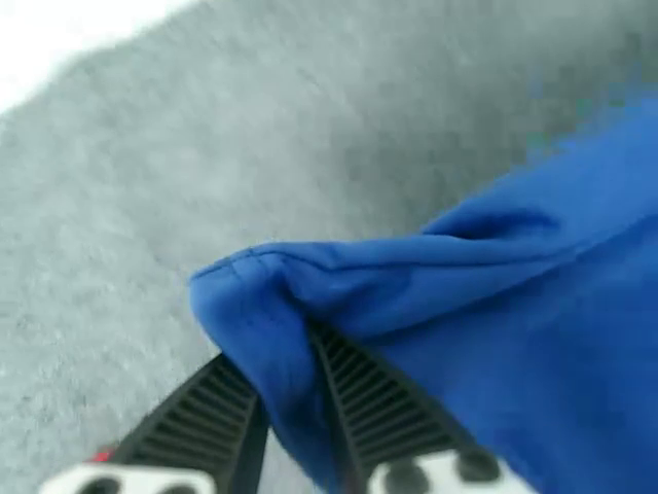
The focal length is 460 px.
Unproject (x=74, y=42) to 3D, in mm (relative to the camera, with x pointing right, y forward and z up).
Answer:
(-159, 292, 129)

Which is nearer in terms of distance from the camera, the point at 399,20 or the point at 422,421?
the point at 422,421

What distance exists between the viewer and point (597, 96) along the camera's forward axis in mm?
217

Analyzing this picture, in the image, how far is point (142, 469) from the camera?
0.075m

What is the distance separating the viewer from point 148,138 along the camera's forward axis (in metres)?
0.269

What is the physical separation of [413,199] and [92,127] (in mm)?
197

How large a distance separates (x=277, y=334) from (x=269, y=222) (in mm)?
133

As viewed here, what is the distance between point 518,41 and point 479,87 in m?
0.029

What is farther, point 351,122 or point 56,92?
point 56,92

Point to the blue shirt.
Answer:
(494,310)

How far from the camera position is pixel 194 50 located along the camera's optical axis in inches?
10.67

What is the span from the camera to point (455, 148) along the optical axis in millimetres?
228

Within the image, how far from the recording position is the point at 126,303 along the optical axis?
25.7 centimetres

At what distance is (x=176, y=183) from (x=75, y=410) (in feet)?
0.448

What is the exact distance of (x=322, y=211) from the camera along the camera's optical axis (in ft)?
0.784

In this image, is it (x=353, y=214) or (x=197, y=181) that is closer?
(x=353, y=214)

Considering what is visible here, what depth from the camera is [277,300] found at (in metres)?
0.123

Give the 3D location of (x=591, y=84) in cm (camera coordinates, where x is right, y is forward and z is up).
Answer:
(12.4, 21.8, 7.6)
